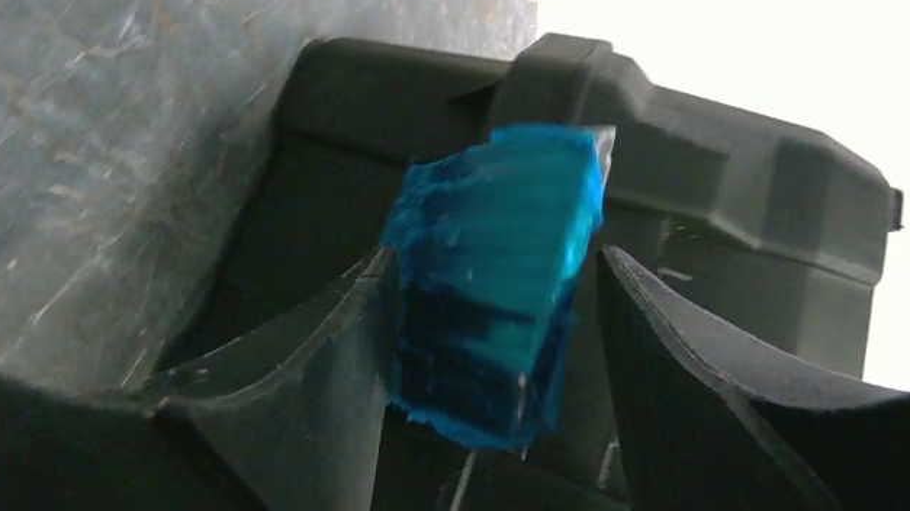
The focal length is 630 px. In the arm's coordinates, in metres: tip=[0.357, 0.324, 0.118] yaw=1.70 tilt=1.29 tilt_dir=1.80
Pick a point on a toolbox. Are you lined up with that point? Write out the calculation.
Toolbox: pixel (733, 172)
Going straight down, the gripper lands at: (135, 176)
Gap right in the image ≈ 0.053 m
Gap up in the image ≈ -0.005 m
Image right, in the arm's axes = (cos(yaw), sin(yaw)) = (cos(1.70), sin(1.70)) = (-0.129, 0.992)
Image up, in the arm's axes = (-sin(yaw), cos(yaw)) = (-0.992, -0.129)
Move = gap right × image right + gap up × image up = 0.053 × (-0.129, 0.992) + (-0.005) × (-0.992, -0.129) = (-0.002, 0.053) m
Goal = tip + move = (0.357, 0.324) + (-0.002, 0.053) = (0.355, 0.377) m
Distance to move = √((-0.002)² + 0.053²) = 0.053 m
Lined up (within 0.02 m)? 0.053 ≥ 0.02, so no
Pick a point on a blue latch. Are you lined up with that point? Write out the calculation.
Blue latch: pixel (494, 273)
Going straight down, the gripper lands at: (135, 176)
Gap right in the image ≈ -0.015 m (as if seen from straight overhead; perspective puts the point's pixel right of the landing spot)
Gap up in the image ≈ 0.015 m (as if seen from straight overhead; perspective puts the point's pixel below the landing spot)
Image right, in the arm's axes = (cos(yaw), sin(yaw)) = (cos(1.70), sin(1.70)) = (-0.129, 0.992)
Image up, in the arm's axes = (-sin(yaw), cos(yaw)) = (-0.992, -0.129)
Move = gap right × image right + gap up × image up = -0.015 × (-0.129, 0.992) + 0.015 × (-0.992, -0.129) = (-0.013, -0.017) m
Goal = tip + move = (0.357, 0.324) + (-0.013, -0.017) = (0.344, 0.307) m
Distance to move = √((-0.013)² + (-0.017)²) = 0.021 m
Lined up (within 0.02 m)? 0.021 ≥ 0.02, so no
